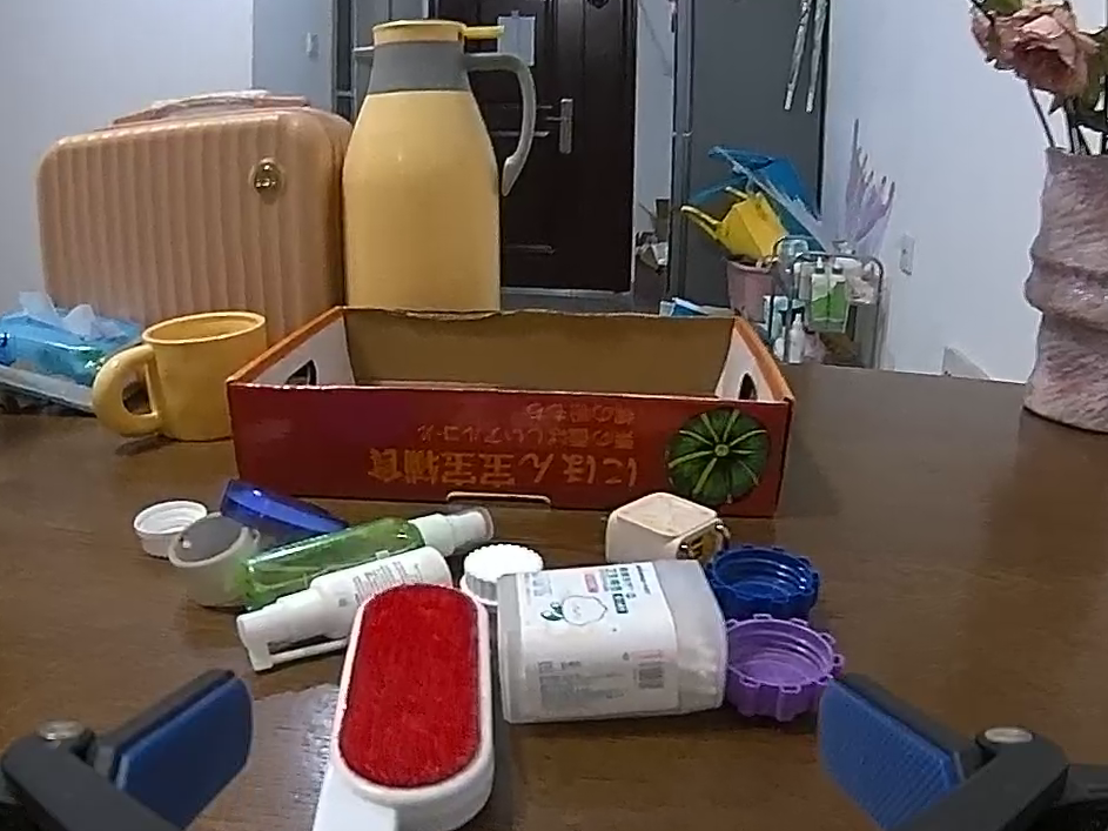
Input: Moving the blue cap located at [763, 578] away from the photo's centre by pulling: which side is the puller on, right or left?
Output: right
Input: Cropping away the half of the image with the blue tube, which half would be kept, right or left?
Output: right
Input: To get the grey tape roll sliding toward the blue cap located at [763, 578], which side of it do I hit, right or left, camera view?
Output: left
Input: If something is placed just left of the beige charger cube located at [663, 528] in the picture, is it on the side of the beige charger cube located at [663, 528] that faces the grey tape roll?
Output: yes
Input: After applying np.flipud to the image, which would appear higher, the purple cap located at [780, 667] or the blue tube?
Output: the purple cap
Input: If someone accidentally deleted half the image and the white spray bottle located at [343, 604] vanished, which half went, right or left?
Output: left
